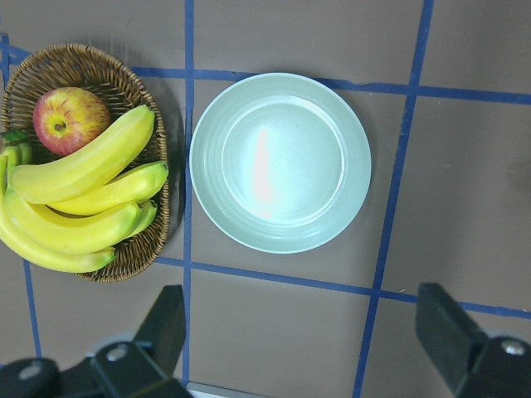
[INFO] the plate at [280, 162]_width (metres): 0.195
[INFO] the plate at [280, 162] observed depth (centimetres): 43.1
